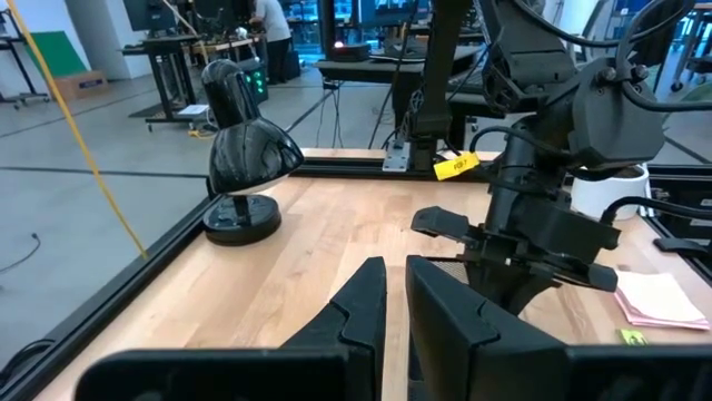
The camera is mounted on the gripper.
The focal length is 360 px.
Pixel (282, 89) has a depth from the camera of 5424 millimetres.
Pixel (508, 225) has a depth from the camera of 303 millimetres.
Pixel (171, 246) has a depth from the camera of 550 millimetres.
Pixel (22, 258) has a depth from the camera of 2114 millimetres.
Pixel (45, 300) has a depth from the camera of 1785 millimetres.
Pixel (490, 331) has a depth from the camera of 62 millimetres.
